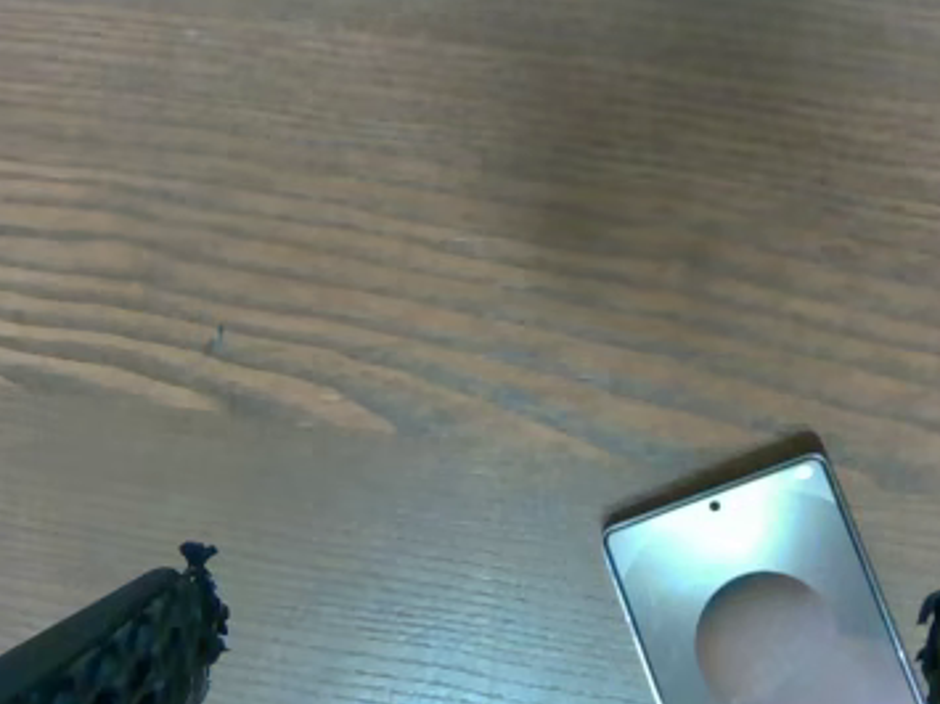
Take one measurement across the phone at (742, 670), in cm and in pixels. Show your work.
Actual size ≈ 7.8 cm
Edges: (656, 701), (891, 617)
Size in pixels = √((891 - 656)² + (701 - 617)²) = 250 px
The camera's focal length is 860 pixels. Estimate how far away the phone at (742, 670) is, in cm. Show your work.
Depth = focal length · actual size / size in pixels = 860 · 7.8 / 250 = 26.8 cm
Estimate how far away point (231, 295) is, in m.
0.301
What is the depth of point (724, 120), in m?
0.305
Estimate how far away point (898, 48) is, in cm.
30.7
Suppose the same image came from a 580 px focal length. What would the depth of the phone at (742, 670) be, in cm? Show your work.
Depth = focal length · actual size / size in pixels = 580 · 7.8 / 250 = 18.1 cm
